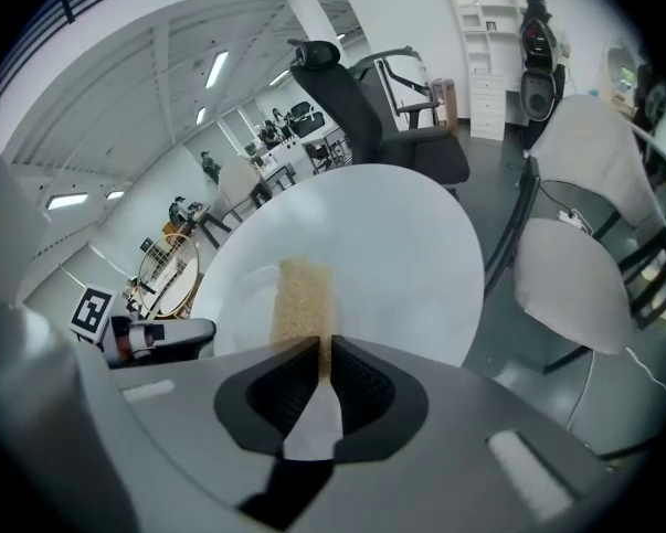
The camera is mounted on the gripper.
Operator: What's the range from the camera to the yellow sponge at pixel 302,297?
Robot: 13.0 centimeters
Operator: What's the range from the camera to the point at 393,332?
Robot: 15.9 centimeters
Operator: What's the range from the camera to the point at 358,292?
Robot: 19.9 centimeters
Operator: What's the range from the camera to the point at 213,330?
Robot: 17.0 centimeters
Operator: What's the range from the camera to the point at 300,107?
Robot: 177.9 centimeters
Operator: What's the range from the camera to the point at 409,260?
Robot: 19.1 centimeters
